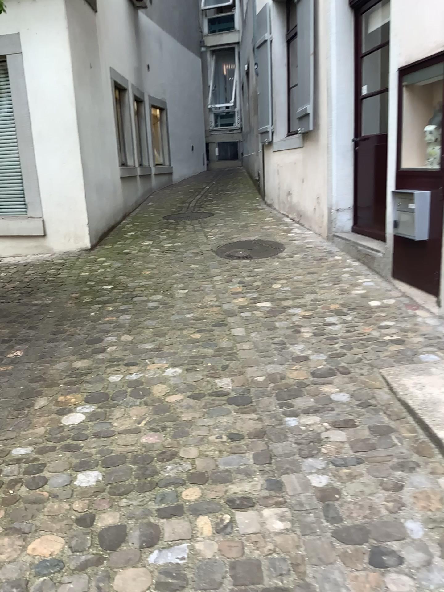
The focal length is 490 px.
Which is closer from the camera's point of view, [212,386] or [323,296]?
[212,386]

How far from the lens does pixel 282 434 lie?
220 cm

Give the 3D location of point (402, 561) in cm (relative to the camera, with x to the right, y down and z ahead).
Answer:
(58, 88, 159)

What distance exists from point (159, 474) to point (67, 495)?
1.19 feet

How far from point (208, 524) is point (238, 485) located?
218 mm

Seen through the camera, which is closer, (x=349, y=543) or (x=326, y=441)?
(x=349, y=543)

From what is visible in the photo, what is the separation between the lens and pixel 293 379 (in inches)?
103

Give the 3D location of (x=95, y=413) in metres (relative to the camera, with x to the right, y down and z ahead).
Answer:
(-0.62, 0.61, 2.41)

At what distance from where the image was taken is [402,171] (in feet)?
11.0

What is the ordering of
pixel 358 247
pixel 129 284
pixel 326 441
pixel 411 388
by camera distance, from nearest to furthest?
pixel 326 441
pixel 411 388
pixel 129 284
pixel 358 247

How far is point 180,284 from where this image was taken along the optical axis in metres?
4.16

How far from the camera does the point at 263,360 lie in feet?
9.30

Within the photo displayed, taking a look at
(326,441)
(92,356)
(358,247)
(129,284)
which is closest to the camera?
(326,441)

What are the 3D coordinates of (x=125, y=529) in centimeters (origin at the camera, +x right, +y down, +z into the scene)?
(-34, 85, 174)

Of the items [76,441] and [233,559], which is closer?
[233,559]

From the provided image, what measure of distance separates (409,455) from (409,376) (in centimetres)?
56

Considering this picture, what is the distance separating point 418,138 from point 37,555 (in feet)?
10.9

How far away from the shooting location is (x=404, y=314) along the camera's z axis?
3279 mm

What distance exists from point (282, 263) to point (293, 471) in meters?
2.72

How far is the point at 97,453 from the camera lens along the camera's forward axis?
7.00 feet

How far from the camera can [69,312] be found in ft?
12.2

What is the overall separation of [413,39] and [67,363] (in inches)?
117

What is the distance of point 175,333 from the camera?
3.26 meters
